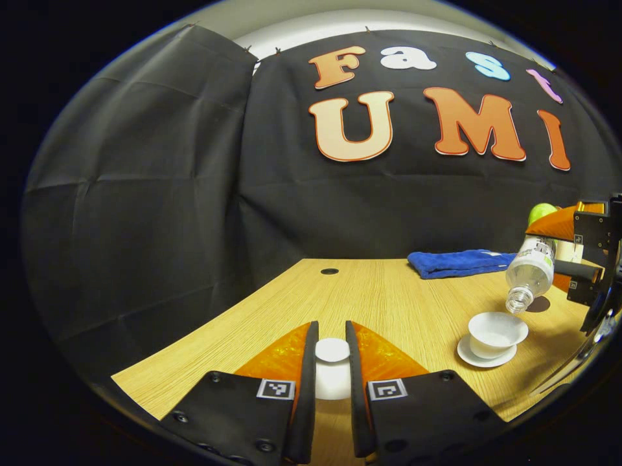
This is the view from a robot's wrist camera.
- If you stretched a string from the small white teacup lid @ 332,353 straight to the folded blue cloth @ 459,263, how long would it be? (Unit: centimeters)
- distance from the small white teacup lid @ 332,353 to the folded blue cloth @ 459,263 is roughly 57.3 centimeters
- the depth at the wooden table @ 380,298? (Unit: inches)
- From the lens, the wooden table @ 380,298 is about 17.0 inches away.
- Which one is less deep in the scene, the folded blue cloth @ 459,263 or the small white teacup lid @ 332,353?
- Between the small white teacup lid @ 332,353 and the folded blue cloth @ 459,263, the nearer to the camera turns out to be the small white teacup lid.
